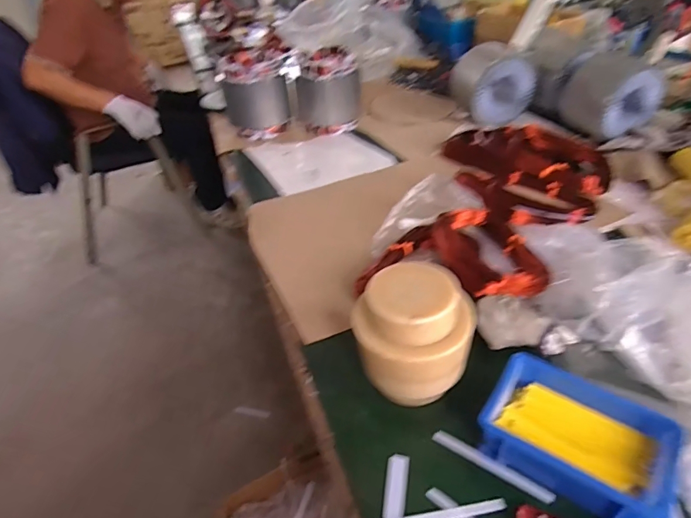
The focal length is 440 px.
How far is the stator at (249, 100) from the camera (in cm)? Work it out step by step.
Endpoints: (254, 48), (254, 140)
True size ~ 22.2 cm
Size in pixels = 140 - 48 = 92 px
Distance from the camera = focal length * true size / size in pixels = 440 * 22.2 / 92 = 106.2 cm
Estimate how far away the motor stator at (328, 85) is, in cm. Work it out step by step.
Endpoints: (329, 47), (329, 134)
True size ~ 20.4 cm
Size in pixels = 134 - 47 = 87 px
Distance from the camera = focal length * true size / size in pixels = 440 * 20.4 / 87 = 103.2 cm
